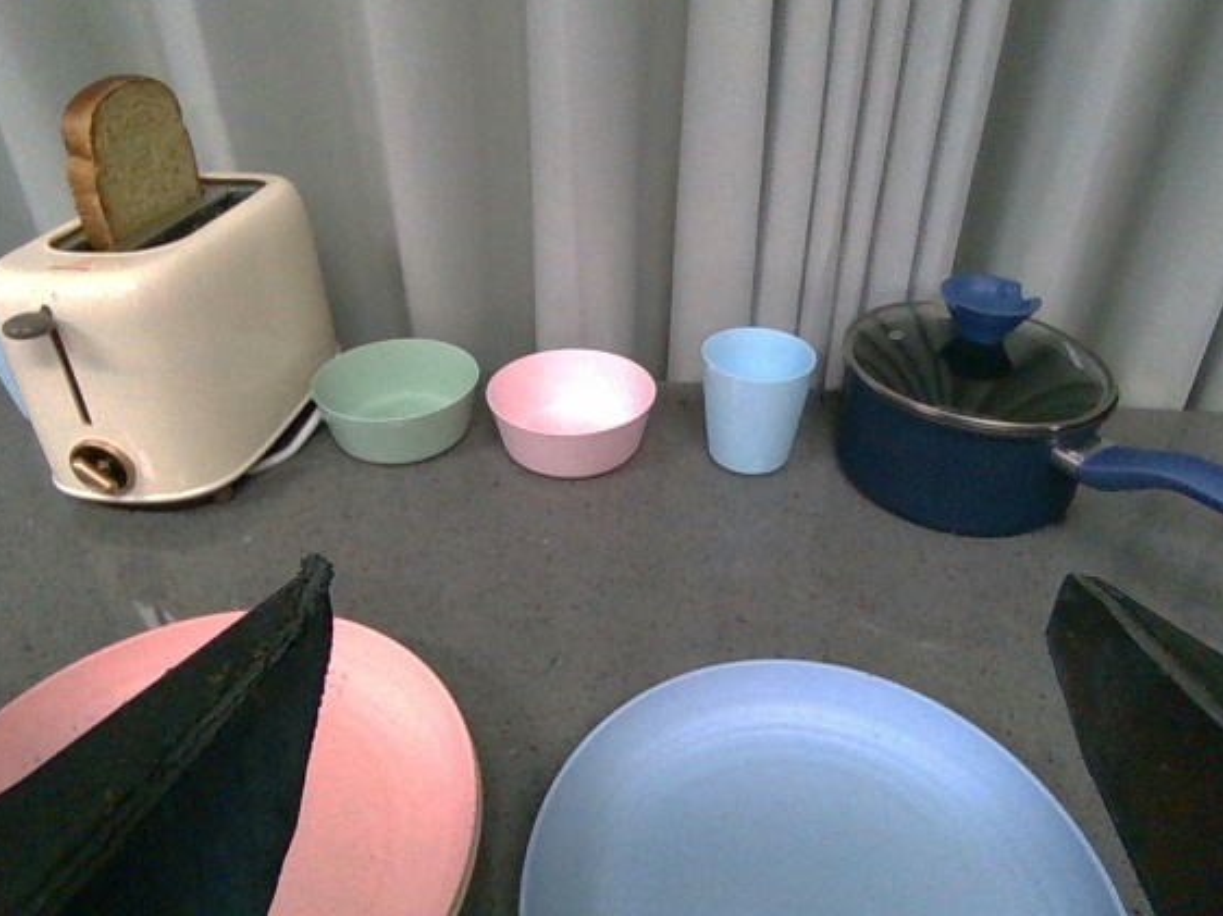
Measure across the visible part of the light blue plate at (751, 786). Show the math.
True size ≈ 20.9 cm
Edge pixels: (551, 788), (1045, 788)
Size in pixels = 1045 − 551 = 494 px
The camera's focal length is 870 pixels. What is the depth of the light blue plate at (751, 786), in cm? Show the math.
Depth = focal length × true size / size in pixels = 870 × 20.9 / 494 = 36.8 cm
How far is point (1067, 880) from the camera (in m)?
0.338
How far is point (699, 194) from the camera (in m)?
0.625
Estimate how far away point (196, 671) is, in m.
0.079
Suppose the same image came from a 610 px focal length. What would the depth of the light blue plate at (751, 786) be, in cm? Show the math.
Depth = focal length × true size / size in pixels = 610 × 20.9 / 494 = 25.8 cm
